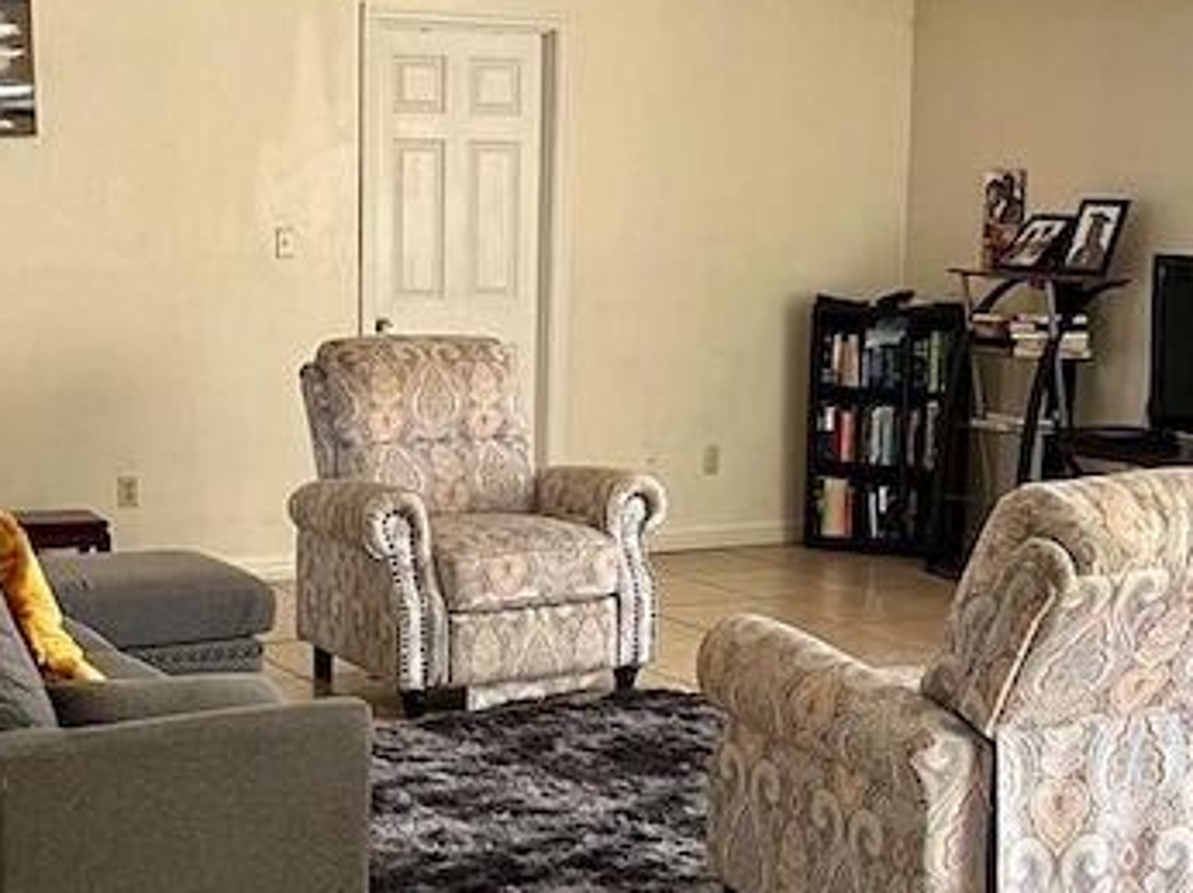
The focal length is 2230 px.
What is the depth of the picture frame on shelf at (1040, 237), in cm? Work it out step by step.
Opposite edges: (991, 266), (1077, 217)
Real size ≈ 38.3 cm
Size in the image = sqrt((1077 - 991)^2 + (266 - 217)^2) = 99 px
Depth = focal length * real size / size in the image = 2230 * 38.3 / 99 = 862.7 cm
